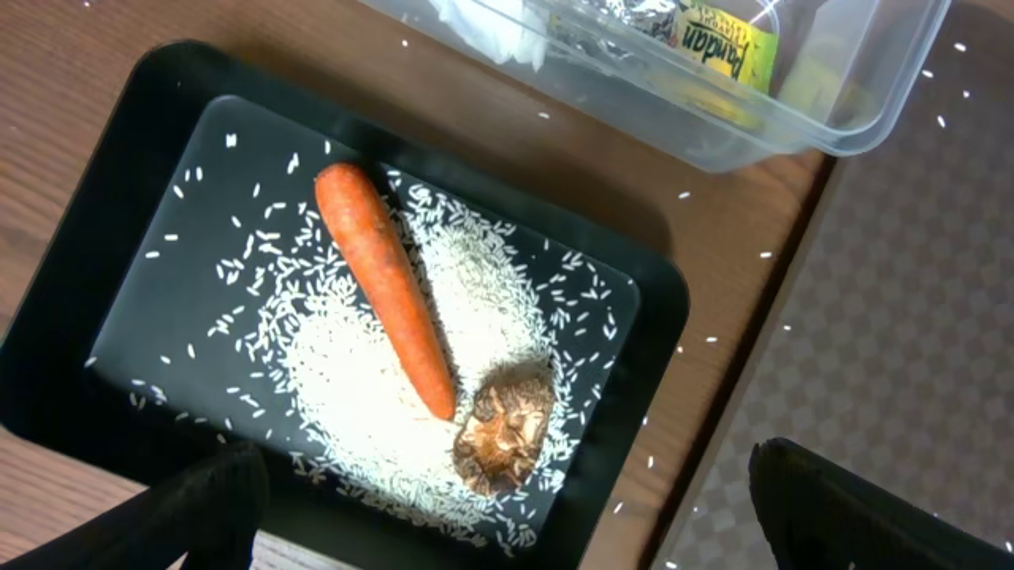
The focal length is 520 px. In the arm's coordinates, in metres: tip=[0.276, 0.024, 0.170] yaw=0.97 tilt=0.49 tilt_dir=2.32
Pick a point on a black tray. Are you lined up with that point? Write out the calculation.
Black tray: at (65, 409)
Spot straight below the gripper: (470, 356)
Offset right in the picture ≈ -0.192 m
Offset up in the picture ≈ -0.024 m
Picture right, in the arm's axes = (cos(yaw), sin(yaw)) = (cos(0.97), sin(0.97)) = (0.565, 0.825)
Picture up, in the arm's axes = (-sin(yaw), cos(yaw)) = (-0.825, 0.565)
Move = offset right × picture right + offset up × picture up = -0.192 × (0.565, 0.825) + (-0.024) × (-0.825, 0.565) = (-0.089, -0.172) m
Goal = tip + move = (0.276, 0.024) + (-0.089, -0.172) = (0.187, -0.148) m
Length of the move = √((-0.089)² + (-0.172)²) = 0.194 m
Lined up (within 0.02 m)? 0.194 ≥ 0.02, so no
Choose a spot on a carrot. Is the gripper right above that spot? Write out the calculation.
Carrot: at (350, 205)
Spot straight below the gripper: (470, 356)
Offset right in the picture ≈ -0.056 m
Offset up in the picture ≈ 0.073 m
Picture right, in the arm's axes = (cos(yaw), sin(yaw)) = (cos(0.97), sin(0.97)) = (0.565, 0.825)
Picture up, in the arm's axes = (-sin(yaw), cos(yaw)) = (-0.825, 0.565)
Move = offset right × picture right + offset up × picture up = -0.056 × (0.565, 0.825) + 0.073 × (-0.825, 0.565) = (-0.092, -0.005) m
Goal = tip + move = (0.276, 0.024) + (-0.092, -0.005) = (0.184, 0.019) m
Length of the move = √((-0.092)² + (-0.005)²) = 0.092 m
Lined up (within 0.02 m)? 0.092 ≥ 0.02, so no
